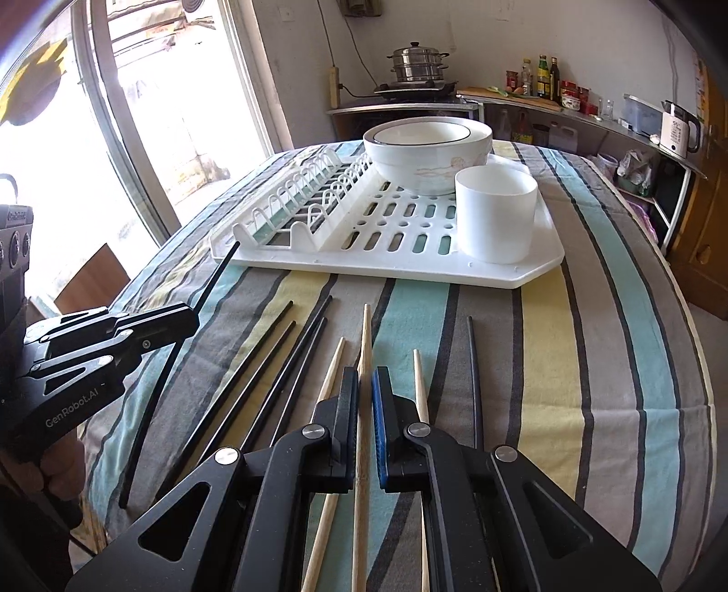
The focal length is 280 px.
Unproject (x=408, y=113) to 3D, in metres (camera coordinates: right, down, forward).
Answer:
(0.205, -0.839, 1.001)

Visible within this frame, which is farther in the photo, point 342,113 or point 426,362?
point 342,113

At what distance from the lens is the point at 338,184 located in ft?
0.992

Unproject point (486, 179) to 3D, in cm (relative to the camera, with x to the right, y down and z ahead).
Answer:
(9.4, -9.6, 18.2)

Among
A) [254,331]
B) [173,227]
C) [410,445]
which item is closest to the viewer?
[410,445]

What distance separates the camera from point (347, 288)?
0.678 feet

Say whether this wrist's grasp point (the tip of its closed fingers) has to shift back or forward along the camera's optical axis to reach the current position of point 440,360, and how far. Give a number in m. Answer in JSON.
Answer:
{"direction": "forward", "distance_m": 0.025}

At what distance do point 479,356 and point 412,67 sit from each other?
46.73 inches

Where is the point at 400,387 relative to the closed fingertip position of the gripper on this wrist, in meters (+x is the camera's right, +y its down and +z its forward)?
(0.020, 0.008, 0.019)

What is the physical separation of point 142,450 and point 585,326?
324 millimetres

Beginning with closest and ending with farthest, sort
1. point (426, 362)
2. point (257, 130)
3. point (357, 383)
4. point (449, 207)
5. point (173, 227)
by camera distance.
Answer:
point (357, 383) → point (426, 362) → point (449, 207) → point (173, 227) → point (257, 130)

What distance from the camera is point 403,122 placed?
0.947 ft

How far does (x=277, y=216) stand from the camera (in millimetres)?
290

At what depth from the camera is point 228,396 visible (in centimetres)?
16.4

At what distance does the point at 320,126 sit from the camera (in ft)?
3.474

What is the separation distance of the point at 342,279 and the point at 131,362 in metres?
0.162

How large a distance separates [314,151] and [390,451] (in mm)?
547

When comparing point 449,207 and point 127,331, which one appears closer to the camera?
point 127,331

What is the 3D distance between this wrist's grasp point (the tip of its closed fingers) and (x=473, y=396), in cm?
5.9

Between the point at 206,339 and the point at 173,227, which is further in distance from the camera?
the point at 173,227

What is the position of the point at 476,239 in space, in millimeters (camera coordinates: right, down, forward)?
(78, -45, 177)

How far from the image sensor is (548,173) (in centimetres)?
29.2

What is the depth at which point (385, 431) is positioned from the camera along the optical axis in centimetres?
8.2

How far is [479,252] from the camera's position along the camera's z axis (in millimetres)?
182

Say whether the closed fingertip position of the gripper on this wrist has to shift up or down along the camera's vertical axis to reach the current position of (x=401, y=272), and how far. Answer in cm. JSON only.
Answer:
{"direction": "up", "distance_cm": 5.9}

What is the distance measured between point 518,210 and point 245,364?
0.204 m

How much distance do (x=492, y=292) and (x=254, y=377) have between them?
16.9cm
